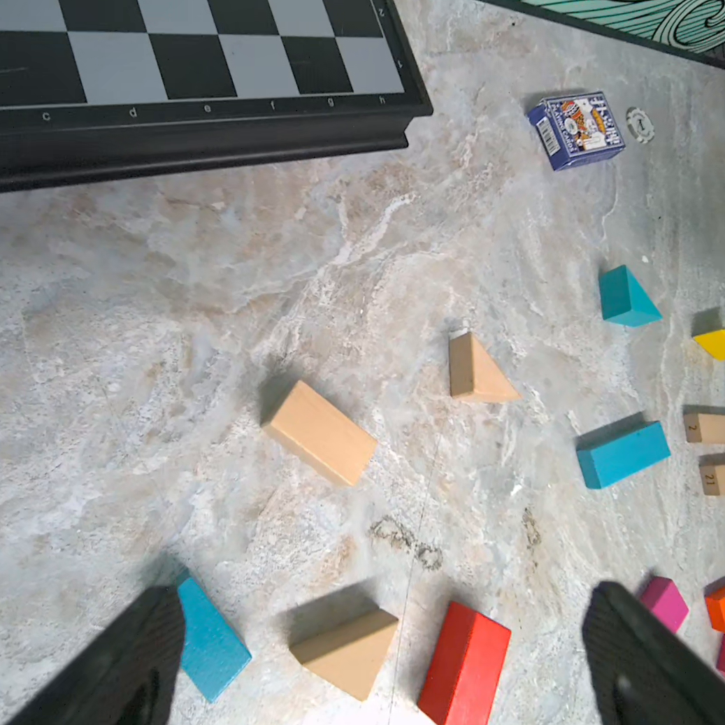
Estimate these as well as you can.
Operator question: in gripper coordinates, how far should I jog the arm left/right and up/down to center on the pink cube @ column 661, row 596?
The sideways and vertical offset from the gripper's axis to the pink cube @ column 661, row 596 is 8.5 inches right and 9.4 inches down.
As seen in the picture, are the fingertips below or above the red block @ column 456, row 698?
In the picture, the fingertips are above the red block @ column 456, row 698.
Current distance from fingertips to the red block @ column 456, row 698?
Estimated at 8.7 inches.
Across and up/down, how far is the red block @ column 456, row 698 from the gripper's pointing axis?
The gripper should go 1.7 inches right and 7.8 inches down.
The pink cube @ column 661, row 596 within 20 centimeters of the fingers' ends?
no
